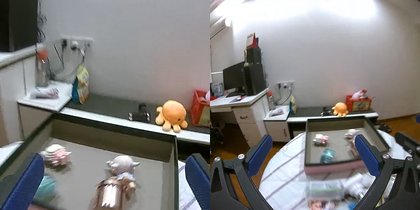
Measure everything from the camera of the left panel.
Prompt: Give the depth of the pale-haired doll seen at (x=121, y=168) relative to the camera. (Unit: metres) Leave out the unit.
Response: 0.343

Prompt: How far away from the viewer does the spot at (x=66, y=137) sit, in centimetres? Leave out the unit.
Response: 45.7

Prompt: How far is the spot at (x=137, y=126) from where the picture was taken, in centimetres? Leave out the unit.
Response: 111.0

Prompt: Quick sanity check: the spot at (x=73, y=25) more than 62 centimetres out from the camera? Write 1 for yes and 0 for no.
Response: 1

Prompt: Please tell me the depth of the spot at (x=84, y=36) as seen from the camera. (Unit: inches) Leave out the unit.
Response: 52.6

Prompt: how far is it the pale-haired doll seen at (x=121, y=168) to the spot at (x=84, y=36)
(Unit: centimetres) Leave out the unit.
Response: 116.2

